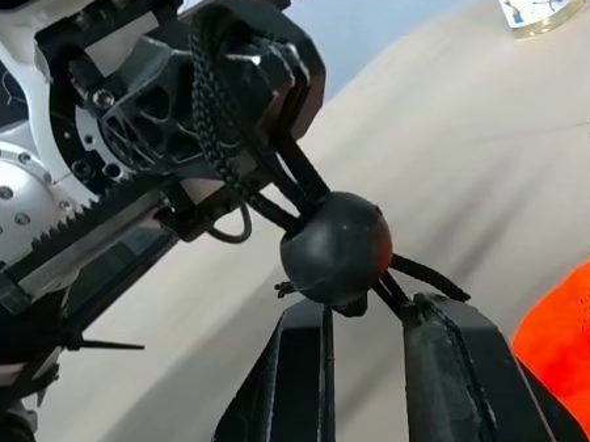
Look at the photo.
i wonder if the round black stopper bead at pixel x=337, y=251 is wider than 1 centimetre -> yes
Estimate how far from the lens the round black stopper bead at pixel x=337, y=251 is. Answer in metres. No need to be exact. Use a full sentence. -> The round black stopper bead at pixel x=337, y=251 lies at roughly 0.09 metres from the camera.
